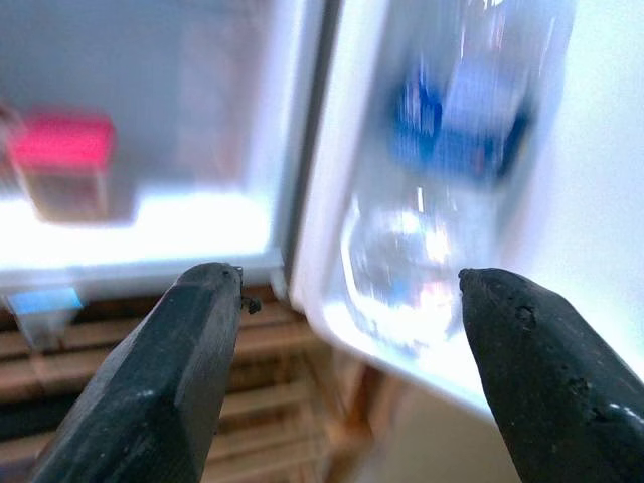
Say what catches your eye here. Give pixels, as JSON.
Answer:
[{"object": "bottle", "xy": [453, 190]}, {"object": "red-lidded container", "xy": [61, 165]}]

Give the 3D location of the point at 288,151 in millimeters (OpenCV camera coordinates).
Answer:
(-31, -71, 343)

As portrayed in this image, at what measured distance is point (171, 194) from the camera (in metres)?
0.439

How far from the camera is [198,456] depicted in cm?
7.0

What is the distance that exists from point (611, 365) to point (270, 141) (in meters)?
0.363

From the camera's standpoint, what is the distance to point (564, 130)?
196 mm

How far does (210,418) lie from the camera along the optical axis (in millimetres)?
75

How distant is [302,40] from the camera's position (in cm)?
30.3

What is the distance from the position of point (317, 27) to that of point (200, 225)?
0.712 feet

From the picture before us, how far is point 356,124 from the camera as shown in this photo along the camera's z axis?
0.199 meters

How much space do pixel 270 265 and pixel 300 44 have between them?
0.193 metres

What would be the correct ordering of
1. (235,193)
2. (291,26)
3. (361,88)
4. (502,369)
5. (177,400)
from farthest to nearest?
1. (235,193)
2. (291,26)
3. (361,88)
4. (502,369)
5. (177,400)

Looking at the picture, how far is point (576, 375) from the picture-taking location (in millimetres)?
60

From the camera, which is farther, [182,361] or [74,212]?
[74,212]

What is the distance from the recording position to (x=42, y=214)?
0.359 m

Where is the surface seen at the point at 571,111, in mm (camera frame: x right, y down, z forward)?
(116, -59, 191)

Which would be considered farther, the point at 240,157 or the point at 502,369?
the point at 240,157

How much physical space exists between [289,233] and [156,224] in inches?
5.13
